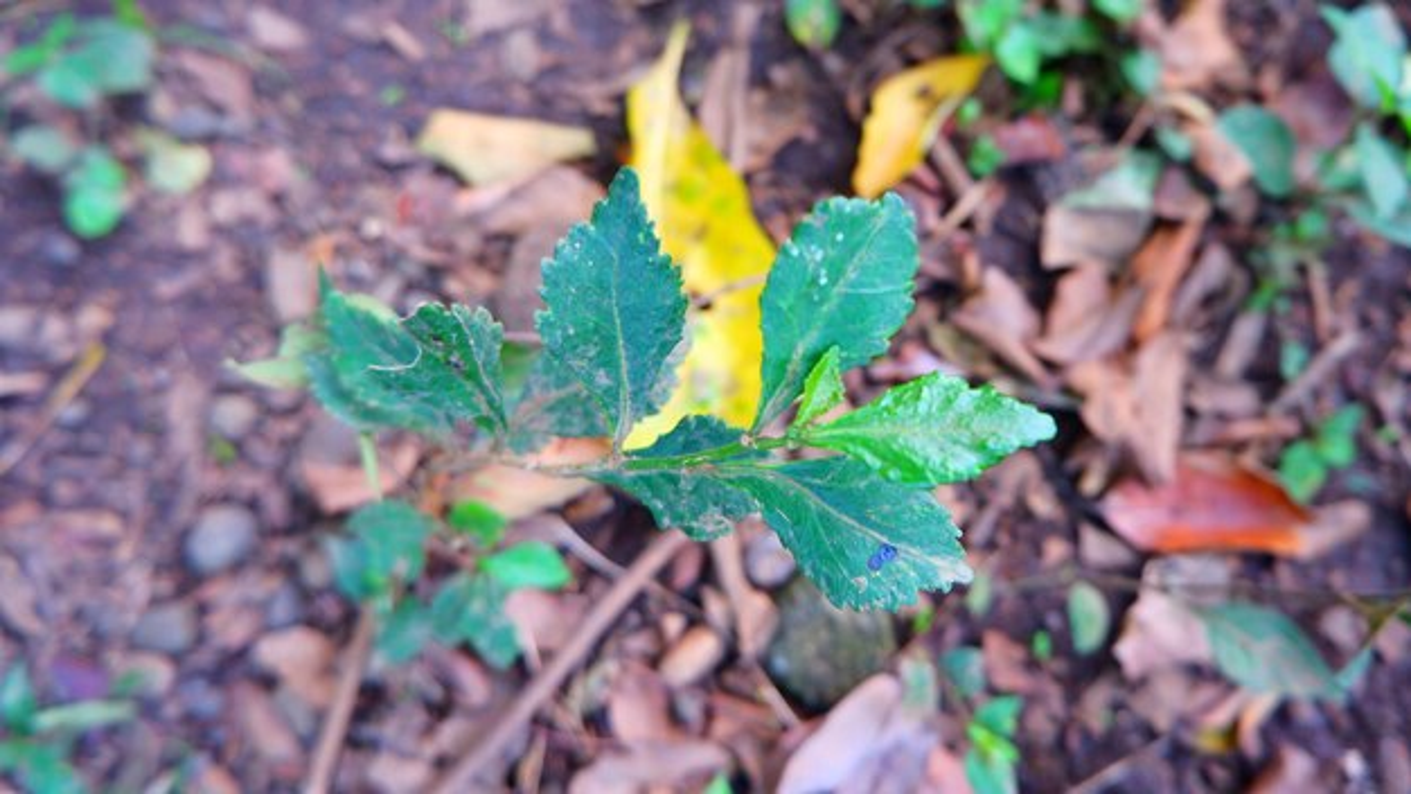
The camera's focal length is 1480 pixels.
From where this photo was taken, how far away is the green leaf at <616, 307>?

23.4 cm.

From where this photo was taken, how far away is the small stone at <826, 646>?

34.5 cm.

From where this photo was taken, how far away is the yellow leaf at <699, 251>?

36.2 cm.

From where this photo was taken, how far away is the seedling at <632, 380>?

24.0 cm.

From where this photo was taken, how far away is the brown leaf at <1209, 510>?

36.9 cm.

The small stone at <826, 646>: how wide?

2.9 cm.

Could you tell me the width of the green leaf at <616, 307>?

2.3 cm.

The brown leaf at <1209, 510> width?

2.3 cm.

